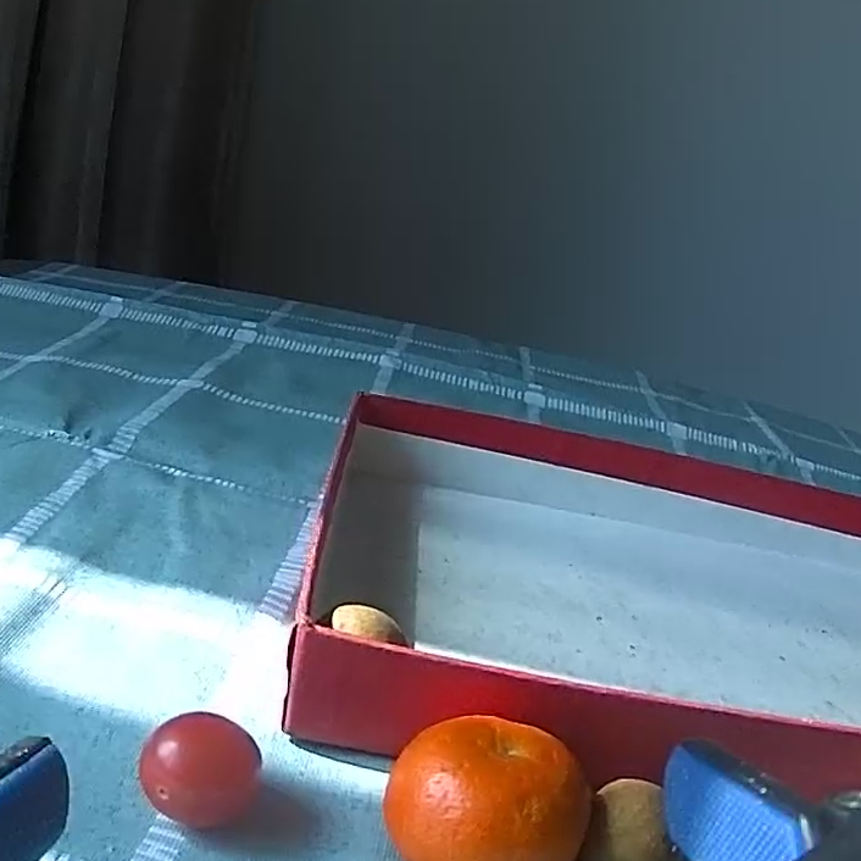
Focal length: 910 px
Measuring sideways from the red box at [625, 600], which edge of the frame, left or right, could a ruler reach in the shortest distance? Right.
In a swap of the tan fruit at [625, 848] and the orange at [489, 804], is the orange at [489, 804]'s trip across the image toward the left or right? Right.
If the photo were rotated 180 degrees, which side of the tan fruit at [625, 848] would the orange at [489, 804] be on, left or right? Right.
